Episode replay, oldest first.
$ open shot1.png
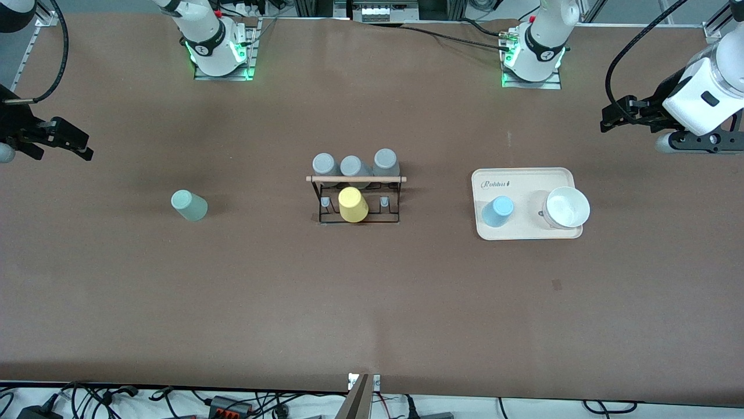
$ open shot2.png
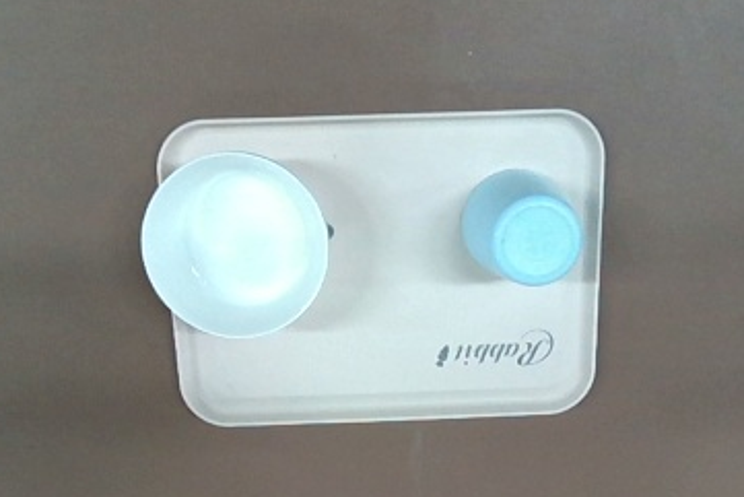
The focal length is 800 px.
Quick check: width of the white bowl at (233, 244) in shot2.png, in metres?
0.120 m

